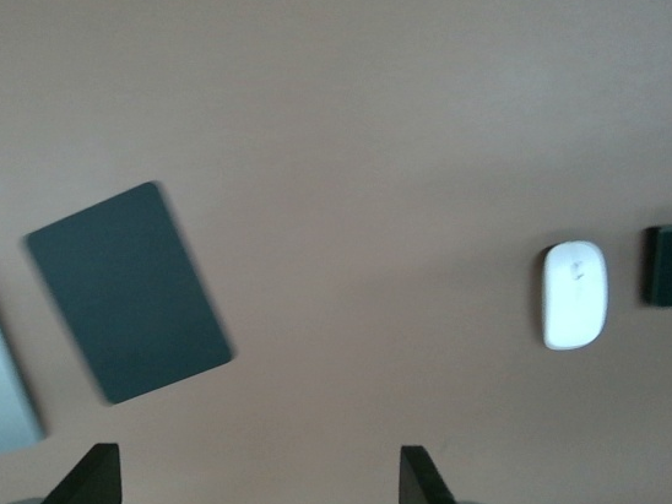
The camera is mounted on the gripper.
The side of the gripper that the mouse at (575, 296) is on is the right.
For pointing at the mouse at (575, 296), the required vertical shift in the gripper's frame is up.
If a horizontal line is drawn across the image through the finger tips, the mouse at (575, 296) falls above it.
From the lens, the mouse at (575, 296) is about 47.7 cm away.
